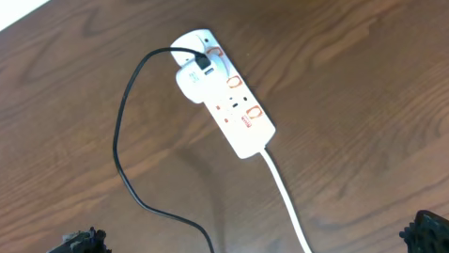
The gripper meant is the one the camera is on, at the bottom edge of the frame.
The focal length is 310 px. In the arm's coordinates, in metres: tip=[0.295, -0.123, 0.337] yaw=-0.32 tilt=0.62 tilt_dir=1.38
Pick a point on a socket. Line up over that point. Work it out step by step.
Socket: pixel (225, 95)
Going straight down, the gripper lands at: (269, 206)
Offset right in the image: about -0.061 m
Offset up in the image: about 0.156 m
Image right, in the arm's axes = (cos(yaw), sin(yaw)) = (cos(-0.32), sin(-0.32)) = (0.949, -0.315)
Image up, in the arm's axes = (-sin(yaw), cos(yaw)) = (0.315, 0.949)
Move = offset right * image right + offset up * image up = -0.061 * (0.949, -0.315) + 0.156 * (0.315, 0.949) = (-0.009, 0.167) m
New position = tip + move = (0.295, -0.123) + (-0.009, 0.167) = (0.286, 0.044) m
Length of the move = sqrt((-0.009)^2 + 0.167^2) = 0.167 m
Already lined up (within 0.02 m)? 0.167 >= 0.02, so no
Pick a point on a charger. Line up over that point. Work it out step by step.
Charger: pixel (196, 82)
Going straight down, the gripper lands at: (269, 206)
Offset right in the image: about -0.096 m
Offset up in the image: about 0.164 m
Image right, in the arm's axes = (cos(yaw), sin(yaw)) = (cos(-0.32), sin(-0.32)) = (0.949, -0.315)
Image up, in the arm's axes = (-sin(yaw), cos(yaw)) = (0.315, 0.949)
Move = offset right * image right + offset up * image up = -0.096 * (0.949, -0.315) + 0.164 * (0.315, 0.949) = (-0.039, 0.186) m
New position = tip + move = (0.295, -0.123) + (-0.039, 0.186) = (0.256, 0.063) m
Length of the move = sqrt((-0.039)^2 + 0.186^2) = 0.190 m
Already lined up (within 0.02 m)? 0.190 >= 0.02, so no
